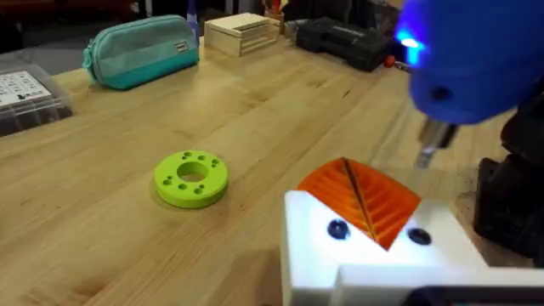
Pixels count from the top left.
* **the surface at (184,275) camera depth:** 29.7 centimetres
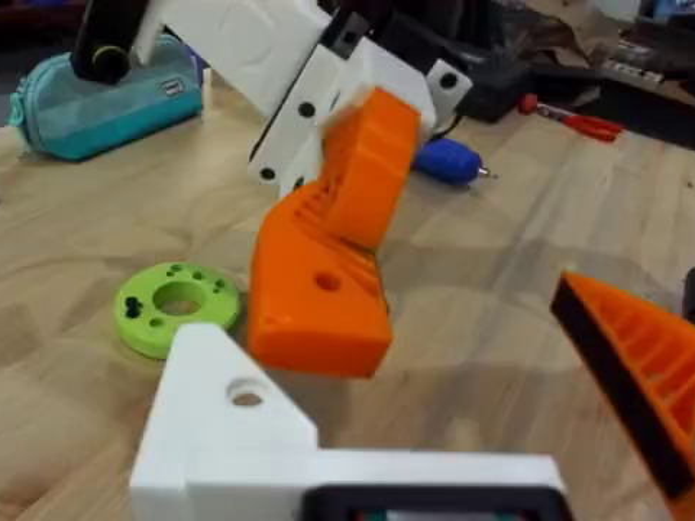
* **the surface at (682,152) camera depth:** 84.3 centimetres
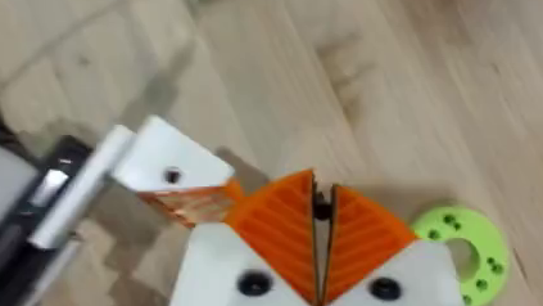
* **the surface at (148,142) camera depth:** 25.7 centimetres
